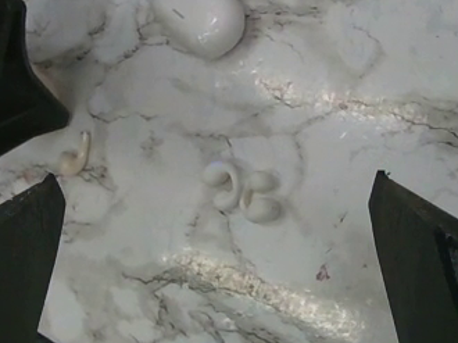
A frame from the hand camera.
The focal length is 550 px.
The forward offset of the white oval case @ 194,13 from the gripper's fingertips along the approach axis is 17 cm.
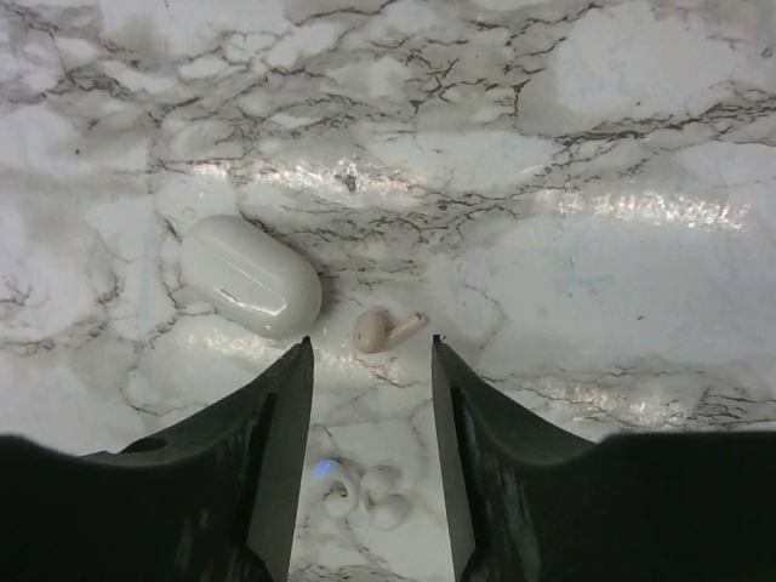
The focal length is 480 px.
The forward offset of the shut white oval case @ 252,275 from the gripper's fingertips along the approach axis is 5 cm.
